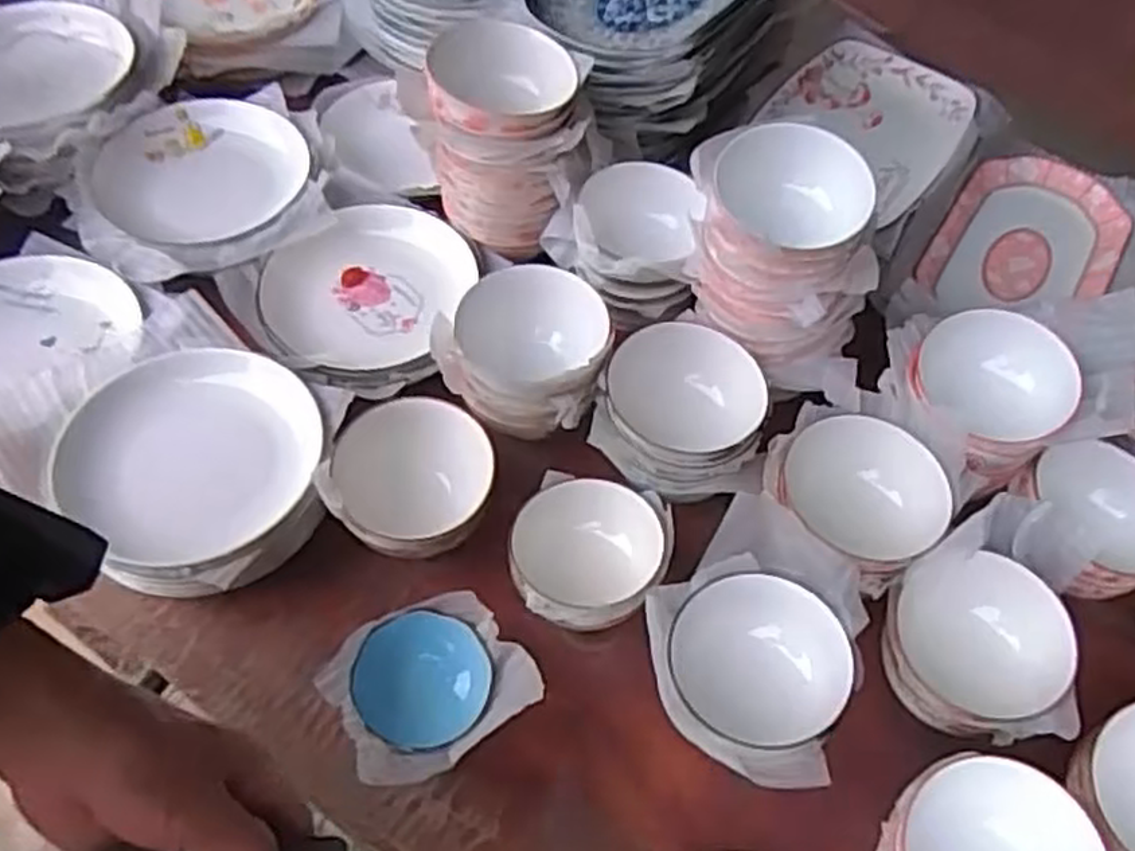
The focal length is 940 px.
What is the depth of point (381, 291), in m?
0.871
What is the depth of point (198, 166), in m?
0.930
